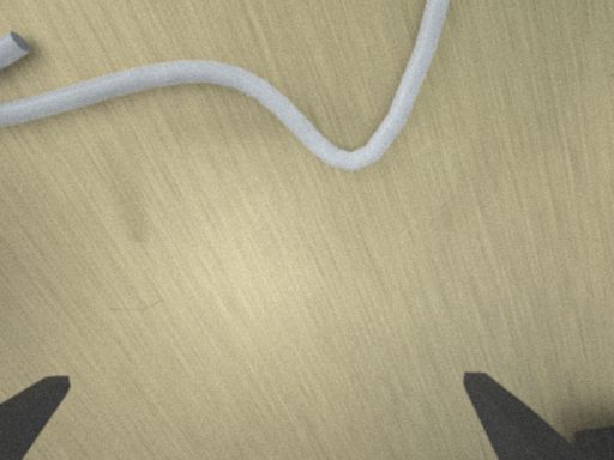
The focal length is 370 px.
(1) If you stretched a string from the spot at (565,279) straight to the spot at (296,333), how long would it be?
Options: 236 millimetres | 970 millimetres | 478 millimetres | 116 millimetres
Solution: 116 millimetres
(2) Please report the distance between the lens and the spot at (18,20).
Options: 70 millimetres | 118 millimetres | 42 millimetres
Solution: 118 millimetres
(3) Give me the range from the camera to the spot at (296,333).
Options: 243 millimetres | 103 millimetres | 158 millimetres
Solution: 158 millimetres
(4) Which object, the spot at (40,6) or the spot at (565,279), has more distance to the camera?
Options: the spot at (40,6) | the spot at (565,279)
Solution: the spot at (565,279)
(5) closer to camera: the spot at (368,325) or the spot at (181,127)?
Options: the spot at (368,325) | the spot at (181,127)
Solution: the spot at (181,127)
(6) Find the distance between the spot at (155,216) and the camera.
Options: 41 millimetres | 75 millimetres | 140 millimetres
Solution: 140 millimetres
